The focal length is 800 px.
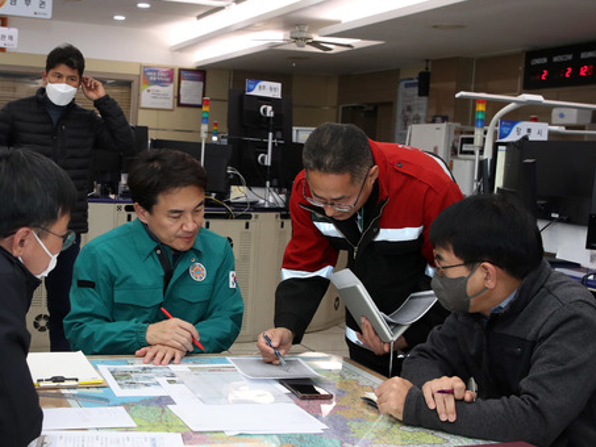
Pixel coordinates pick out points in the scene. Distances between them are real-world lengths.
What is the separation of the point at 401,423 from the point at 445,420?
10 centimetres

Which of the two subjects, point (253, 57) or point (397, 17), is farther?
point (253, 57)

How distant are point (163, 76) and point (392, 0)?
15.4ft

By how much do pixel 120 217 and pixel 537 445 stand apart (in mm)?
3958

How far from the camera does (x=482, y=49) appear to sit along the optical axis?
31.5 ft

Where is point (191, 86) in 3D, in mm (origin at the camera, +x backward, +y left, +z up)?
(-12311, 1644, 2116)

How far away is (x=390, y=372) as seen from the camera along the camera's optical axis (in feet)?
7.69

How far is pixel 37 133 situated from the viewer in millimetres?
3679

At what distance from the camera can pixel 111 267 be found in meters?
2.22

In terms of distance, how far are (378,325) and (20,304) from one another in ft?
3.04

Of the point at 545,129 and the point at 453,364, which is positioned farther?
the point at 545,129

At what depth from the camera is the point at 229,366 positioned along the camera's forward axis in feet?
6.75

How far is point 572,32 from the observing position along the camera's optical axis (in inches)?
324

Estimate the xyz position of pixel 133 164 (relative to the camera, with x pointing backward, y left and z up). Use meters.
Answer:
(-2.29, 0.47, 0.17)

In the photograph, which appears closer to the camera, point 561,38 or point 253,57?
point 561,38

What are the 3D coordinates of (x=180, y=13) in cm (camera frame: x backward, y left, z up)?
(-1026, 150, 269)

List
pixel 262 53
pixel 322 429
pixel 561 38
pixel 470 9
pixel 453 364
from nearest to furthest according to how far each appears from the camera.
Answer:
pixel 322 429, pixel 453 364, pixel 470 9, pixel 561 38, pixel 262 53

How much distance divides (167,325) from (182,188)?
0.39 metres

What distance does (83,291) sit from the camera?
2.20 meters

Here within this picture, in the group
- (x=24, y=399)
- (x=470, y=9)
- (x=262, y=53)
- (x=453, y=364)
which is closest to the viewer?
(x=24, y=399)

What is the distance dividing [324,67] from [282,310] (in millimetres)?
9857

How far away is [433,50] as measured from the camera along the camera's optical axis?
32.5ft

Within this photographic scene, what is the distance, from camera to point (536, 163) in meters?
4.23
